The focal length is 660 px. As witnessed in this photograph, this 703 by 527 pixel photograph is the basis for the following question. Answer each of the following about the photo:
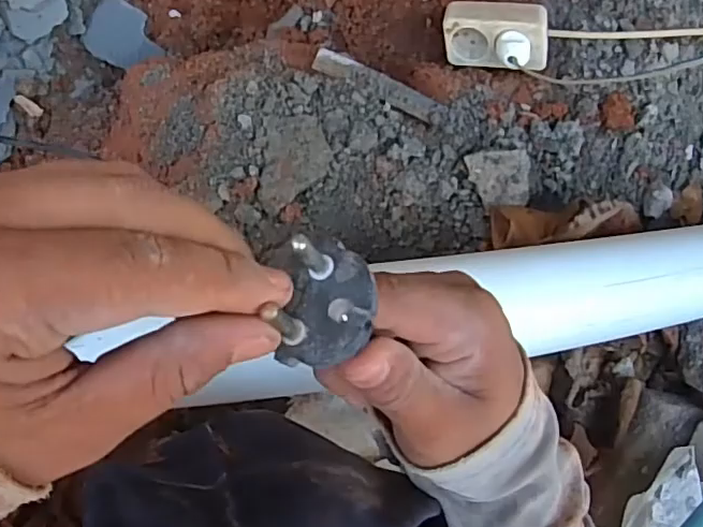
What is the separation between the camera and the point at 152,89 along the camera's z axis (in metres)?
0.597

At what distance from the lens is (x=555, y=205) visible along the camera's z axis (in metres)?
0.639

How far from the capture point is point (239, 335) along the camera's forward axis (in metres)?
0.157

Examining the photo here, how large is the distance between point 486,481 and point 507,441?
0.025m

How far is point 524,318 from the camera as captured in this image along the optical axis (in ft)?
2.006

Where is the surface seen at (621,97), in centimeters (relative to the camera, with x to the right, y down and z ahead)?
(29.1, -16.5, 63.6)

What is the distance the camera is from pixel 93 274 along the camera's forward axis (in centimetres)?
12.2

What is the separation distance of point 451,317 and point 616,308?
0.450 meters

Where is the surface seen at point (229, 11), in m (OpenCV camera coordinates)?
(-0.148, -0.326, 0.802)

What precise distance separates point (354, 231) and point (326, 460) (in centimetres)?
32.1

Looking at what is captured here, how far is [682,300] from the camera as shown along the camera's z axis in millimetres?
610

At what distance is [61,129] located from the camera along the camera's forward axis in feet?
2.222

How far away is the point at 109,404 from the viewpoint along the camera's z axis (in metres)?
0.142

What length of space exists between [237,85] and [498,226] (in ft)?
0.865

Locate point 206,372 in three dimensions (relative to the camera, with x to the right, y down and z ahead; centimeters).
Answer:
(-3.4, 2.6, 15.4)

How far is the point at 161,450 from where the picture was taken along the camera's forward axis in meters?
0.317
